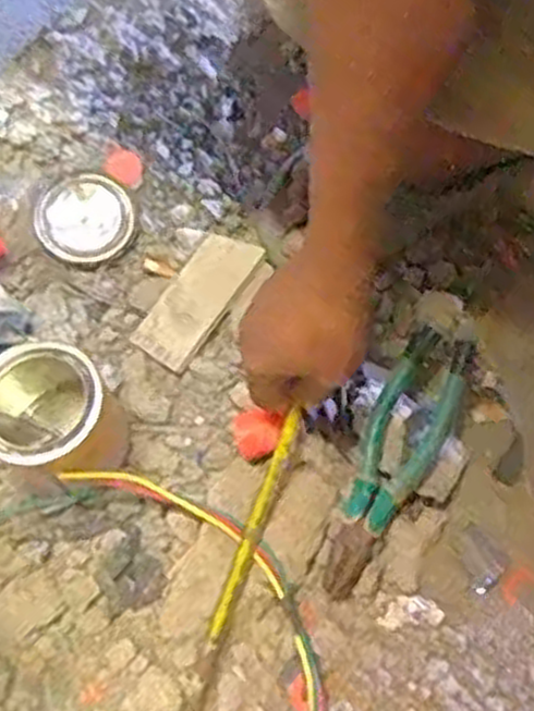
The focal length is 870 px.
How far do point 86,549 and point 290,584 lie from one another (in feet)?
0.492

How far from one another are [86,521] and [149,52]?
0.382 m

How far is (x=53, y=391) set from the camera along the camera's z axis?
696 mm

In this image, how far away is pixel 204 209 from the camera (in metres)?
0.733

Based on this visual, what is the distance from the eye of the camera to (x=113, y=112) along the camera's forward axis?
2.402 ft

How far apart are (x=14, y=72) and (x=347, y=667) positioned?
1.684 feet

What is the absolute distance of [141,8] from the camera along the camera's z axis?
721 mm

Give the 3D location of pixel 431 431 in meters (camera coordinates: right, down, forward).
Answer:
(0.122, 0.056, 0.639)

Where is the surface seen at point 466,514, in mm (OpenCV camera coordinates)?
(151, 119, 656)

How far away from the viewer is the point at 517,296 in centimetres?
67.3

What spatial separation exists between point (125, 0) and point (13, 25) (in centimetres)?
9.7

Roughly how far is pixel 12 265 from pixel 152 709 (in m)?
0.348

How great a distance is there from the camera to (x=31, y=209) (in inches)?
28.35

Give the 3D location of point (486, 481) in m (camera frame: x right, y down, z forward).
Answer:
(0.169, 0.096, 0.662)

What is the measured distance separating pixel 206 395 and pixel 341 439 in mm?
111

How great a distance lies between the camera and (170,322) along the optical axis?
70.4cm

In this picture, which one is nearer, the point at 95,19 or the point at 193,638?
the point at 193,638

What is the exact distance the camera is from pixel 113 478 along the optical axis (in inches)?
24.92

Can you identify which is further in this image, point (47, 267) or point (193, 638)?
point (47, 267)

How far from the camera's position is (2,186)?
714mm

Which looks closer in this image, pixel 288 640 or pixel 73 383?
pixel 288 640
